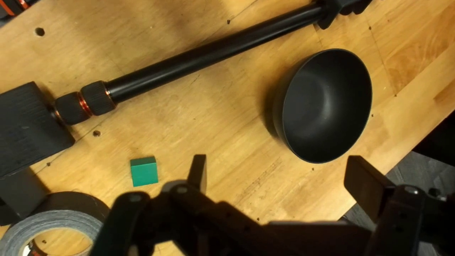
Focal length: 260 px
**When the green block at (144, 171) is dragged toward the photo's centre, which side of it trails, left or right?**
left

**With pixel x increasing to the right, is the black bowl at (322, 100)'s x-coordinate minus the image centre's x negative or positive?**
positive

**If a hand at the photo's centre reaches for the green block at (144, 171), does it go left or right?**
left

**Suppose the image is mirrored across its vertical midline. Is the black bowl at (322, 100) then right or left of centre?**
left

